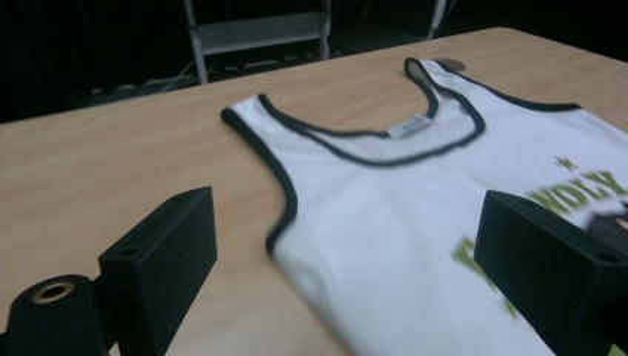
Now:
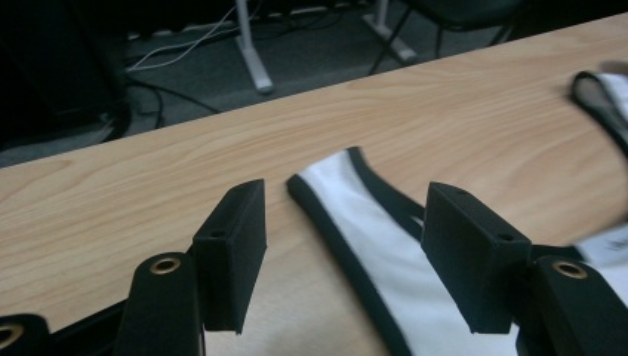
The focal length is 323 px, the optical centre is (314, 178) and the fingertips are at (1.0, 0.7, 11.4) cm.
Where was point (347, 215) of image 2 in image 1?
[258, 125]
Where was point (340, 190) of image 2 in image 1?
[254, 115]
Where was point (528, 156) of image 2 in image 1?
[372, 100]
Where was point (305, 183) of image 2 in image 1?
[232, 111]
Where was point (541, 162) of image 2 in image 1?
[379, 102]
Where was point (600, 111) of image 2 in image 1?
[419, 80]
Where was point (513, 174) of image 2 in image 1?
[361, 108]
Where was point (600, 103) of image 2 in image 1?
[420, 75]
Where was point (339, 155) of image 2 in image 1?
[253, 99]
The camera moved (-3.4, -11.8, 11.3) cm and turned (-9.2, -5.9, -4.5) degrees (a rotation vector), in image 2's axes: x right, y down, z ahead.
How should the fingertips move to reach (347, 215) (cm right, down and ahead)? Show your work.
In image 1: (258, 125)
Lens distortion: small
Corrected for the turn = (258, 125) rotated by (9.2, 5.9, 4.5) degrees = (297, 68)
Shift in y = 68 − 215 = -147 px
Pixels from centre = 68 − 178 = -110 px
Depth = (focal length × move down − pixels from centre × move ahead) ÷ shift = (323 × (-11.8) − (-110) × 11.3) ÷ (-147) = (-3811.4 − (-1243)) ÷ (-147) = -2568.4 ÷ (-147) = 17.5 cm
Right of the camera = (x − centre x) × depth ÷ focal length = (347 − 314) × 17.5 ÷ 323 = 1.8 cm
Down from the camera = (y − centre y) × depth ÷ focal length = (215 − 178) × 17.5 ÷ 323 = 2.0 cm
Offset = (right, down, depth) − fingertips = (1.8, 2.0, 17.5) − (1.0, 0.7, 11.4) = (0.8, 1.3, 6.1) cm
Would closing now pinch that exact spot? no
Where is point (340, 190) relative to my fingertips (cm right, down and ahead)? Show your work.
In image 1: (254, 115)
Lens distortion: small
Corrected for the turn = (254, 115) rotated by (9.2, 5.9, 4.5) degrees = (293, 57)
Shift in y = 57 − 190 = -133 px
Pixels from centre = 57 − 178 = -121 px
Depth = (focal length × move down − pixels from centre × move ahead) ÷ shift = (323 × (-11.8) − (-121) × 11.3) ÷ (-133) = (-3811.4 − (-1367.3)) ÷ (-133) = -2444.1 ÷ (-133) = 18.4 cm
Right of the camera = (x − centre x) × depth ÷ focal length = (340 − 314) × 18.4 ÷ 323 = 1.5 cm
Down from the camera = (y − centre y) × depth ÷ focal length = (190 − 178) × 18.4 ÷ 323 = 0.7 cm
Offset = (right, down, depth) − fingertips = (1.5, 0.7, 18.4) − (1.0, 0.7, 11.4) = (0.5, 0.0, 7.0) cm
Would closing now pinch that exact spot? no
